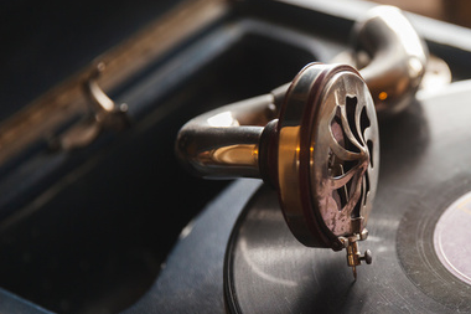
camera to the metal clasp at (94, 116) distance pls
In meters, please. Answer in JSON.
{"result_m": 0.710}
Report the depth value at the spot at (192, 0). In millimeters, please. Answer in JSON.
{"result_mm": 781}
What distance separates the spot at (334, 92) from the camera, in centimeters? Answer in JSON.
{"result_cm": 55.7}
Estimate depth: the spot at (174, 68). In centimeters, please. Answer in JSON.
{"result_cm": 76.3}
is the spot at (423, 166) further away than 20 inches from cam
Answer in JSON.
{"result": true}
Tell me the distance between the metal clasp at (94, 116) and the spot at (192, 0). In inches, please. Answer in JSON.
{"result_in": 4.1}
